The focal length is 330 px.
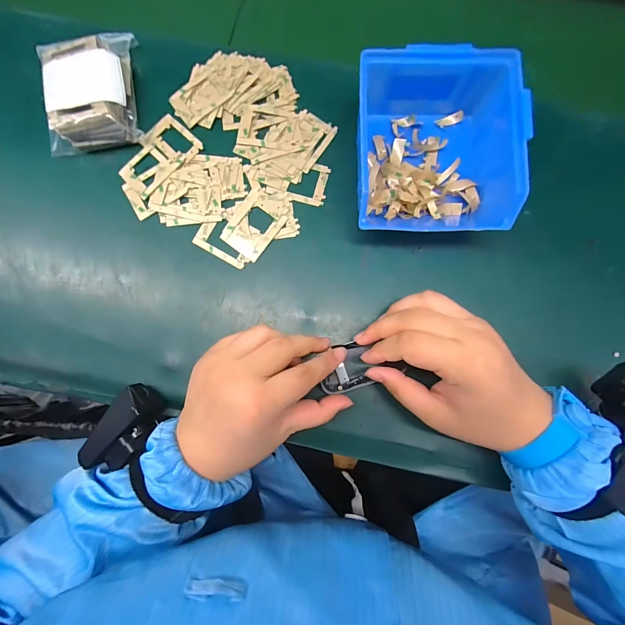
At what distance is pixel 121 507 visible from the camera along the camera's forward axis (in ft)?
0.78

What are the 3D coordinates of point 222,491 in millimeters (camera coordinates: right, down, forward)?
(-68, 135, 249)

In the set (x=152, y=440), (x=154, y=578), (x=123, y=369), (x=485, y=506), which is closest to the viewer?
(x=154, y=578)

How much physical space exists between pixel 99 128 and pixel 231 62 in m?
0.14

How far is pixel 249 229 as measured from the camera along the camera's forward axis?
30.1cm

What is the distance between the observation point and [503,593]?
1.107 feet

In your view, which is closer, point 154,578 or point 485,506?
point 154,578

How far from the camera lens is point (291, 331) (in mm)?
291

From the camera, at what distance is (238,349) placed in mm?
239

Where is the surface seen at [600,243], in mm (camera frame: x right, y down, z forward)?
(259, -62, 297)

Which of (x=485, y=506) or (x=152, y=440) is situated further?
(x=485, y=506)

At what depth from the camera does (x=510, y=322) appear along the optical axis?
304 mm

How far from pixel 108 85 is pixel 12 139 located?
0.415 feet

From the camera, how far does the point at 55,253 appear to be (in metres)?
0.30

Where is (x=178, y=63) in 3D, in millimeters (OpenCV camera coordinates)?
(-142, -264, 349)

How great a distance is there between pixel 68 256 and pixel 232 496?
0.840ft

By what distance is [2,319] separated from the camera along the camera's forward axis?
295 mm

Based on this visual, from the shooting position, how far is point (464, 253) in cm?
30.4

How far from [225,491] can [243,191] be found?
0.25 m

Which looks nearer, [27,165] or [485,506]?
[27,165]

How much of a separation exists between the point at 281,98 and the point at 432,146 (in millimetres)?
149

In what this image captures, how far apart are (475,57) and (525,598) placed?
0.51 m

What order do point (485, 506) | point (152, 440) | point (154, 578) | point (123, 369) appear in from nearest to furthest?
point (154, 578), point (152, 440), point (123, 369), point (485, 506)
